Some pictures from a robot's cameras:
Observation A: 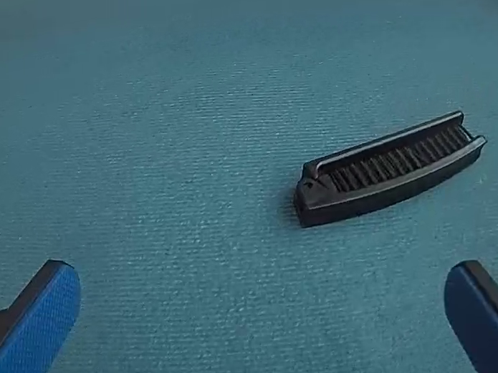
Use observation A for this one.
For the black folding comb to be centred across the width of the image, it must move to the left.
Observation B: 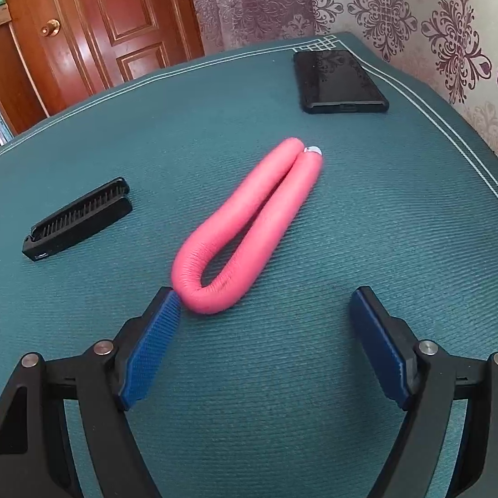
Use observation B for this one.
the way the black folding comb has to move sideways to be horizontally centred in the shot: right.
